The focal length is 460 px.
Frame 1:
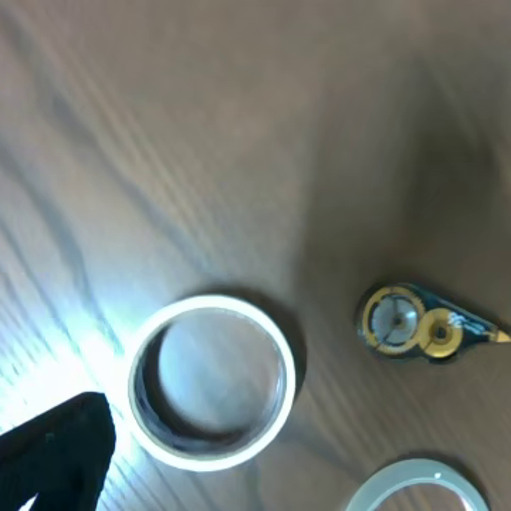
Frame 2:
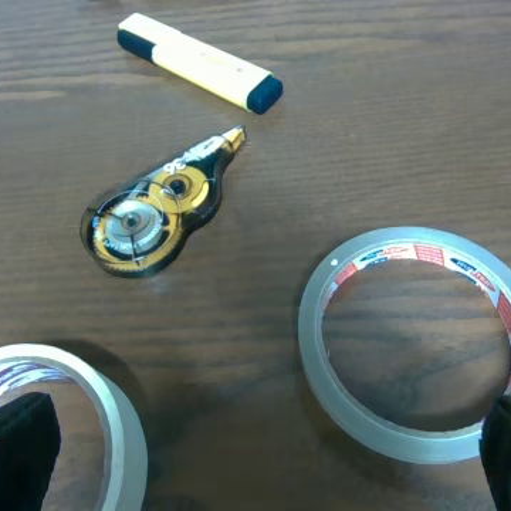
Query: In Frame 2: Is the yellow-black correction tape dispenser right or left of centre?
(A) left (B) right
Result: A
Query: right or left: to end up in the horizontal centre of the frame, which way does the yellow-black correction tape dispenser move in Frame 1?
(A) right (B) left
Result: B
